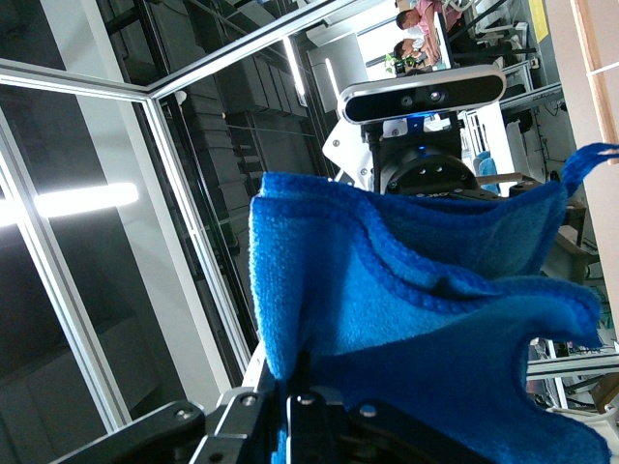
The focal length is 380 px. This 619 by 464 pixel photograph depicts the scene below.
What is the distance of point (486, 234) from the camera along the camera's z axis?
0.14 metres

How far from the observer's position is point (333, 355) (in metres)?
0.15

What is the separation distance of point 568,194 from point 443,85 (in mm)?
113

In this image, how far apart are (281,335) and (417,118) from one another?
0.18m

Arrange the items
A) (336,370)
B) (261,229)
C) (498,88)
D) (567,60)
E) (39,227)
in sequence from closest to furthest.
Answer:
(261,229) → (336,370) → (498,88) → (39,227) → (567,60)

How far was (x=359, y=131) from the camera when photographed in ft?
0.87

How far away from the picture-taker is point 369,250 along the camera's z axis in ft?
0.43

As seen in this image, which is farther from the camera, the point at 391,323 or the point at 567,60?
the point at 567,60

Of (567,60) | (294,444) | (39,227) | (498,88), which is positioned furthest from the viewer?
(567,60)

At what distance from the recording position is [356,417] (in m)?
0.11

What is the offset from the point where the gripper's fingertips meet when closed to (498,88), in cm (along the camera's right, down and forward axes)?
(12.8, -15.1, 6.9)

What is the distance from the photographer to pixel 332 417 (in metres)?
0.11

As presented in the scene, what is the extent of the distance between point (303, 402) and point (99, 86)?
1171 millimetres

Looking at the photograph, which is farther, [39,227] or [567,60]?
[567,60]

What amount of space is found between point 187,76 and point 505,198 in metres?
1.23

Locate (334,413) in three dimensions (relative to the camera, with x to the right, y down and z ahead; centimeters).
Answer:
(0.7, 5.7, 11.8)

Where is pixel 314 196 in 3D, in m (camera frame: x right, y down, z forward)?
(0.001, -0.012, 0.123)

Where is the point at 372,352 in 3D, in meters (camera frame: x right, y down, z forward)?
(0.024, 0.047, 0.148)

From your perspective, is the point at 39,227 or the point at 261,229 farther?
the point at 39,227

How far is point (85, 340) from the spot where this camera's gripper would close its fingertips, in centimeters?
80.4

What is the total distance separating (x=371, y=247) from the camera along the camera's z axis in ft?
0.43

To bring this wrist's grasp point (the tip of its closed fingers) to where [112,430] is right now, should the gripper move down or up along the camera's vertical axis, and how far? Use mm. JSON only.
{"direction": "down", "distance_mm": 379}

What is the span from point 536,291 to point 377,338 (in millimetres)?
60

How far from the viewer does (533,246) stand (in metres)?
0.14

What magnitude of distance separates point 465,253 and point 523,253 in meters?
0.03

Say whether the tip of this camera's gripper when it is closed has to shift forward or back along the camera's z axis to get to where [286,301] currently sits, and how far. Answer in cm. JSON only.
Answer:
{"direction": "back", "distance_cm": 3.1}

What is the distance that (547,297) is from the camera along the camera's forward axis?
13.6 centimetres
